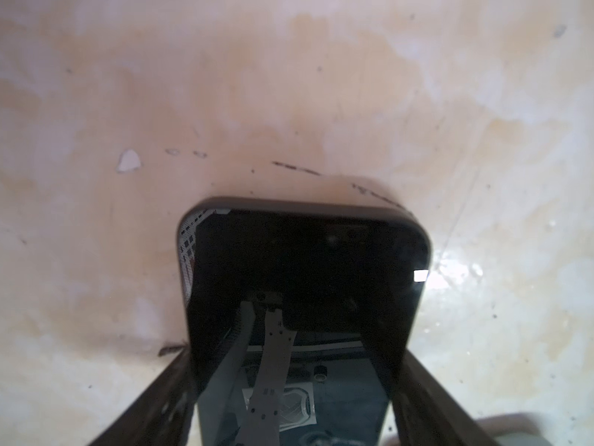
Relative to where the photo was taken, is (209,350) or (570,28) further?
(209,350)

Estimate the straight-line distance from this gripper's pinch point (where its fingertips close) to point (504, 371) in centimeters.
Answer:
8.3

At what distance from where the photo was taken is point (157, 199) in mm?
75

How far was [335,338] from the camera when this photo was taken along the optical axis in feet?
0.277

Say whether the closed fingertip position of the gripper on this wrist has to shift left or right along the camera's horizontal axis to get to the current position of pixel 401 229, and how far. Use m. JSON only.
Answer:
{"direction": "right", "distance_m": 0.032}

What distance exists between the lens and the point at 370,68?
0.207ft

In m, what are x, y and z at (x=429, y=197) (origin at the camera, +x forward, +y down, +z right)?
(0.075, -0.007, 0.039)

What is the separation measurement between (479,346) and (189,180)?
116 mm

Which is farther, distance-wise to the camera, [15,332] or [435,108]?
[15,332]

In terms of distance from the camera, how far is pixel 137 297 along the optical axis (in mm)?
87

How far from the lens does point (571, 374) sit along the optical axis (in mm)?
100

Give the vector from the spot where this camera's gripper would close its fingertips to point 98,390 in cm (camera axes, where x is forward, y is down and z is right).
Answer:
(0.9, 1.5, -8.0)

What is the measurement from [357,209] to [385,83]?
32 millimetres

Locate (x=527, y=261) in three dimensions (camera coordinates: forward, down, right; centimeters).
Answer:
(8.2, 1.2, 7.5)

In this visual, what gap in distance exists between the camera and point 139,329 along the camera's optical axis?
0.303 ft

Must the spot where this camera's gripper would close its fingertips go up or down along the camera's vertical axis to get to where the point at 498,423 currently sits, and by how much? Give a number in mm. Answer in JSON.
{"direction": "down", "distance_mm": 31}

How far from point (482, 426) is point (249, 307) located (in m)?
0.116

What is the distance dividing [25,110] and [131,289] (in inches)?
2.20

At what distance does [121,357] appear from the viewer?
0.097 metres

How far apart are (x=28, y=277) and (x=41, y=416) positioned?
0.226 feet

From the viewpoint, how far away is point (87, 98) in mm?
65

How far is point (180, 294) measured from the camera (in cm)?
8.7

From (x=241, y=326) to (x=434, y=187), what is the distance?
0.072 metres

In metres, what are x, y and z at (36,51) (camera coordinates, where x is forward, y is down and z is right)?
(0.062, -0.040, -0.065)
